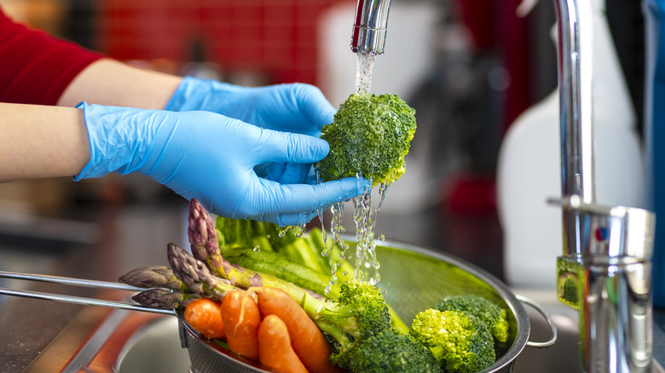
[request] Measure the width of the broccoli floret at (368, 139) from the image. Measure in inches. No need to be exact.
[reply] 3
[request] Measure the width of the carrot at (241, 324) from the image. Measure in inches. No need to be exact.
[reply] 1
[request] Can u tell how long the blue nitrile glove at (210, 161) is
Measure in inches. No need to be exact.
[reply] 9
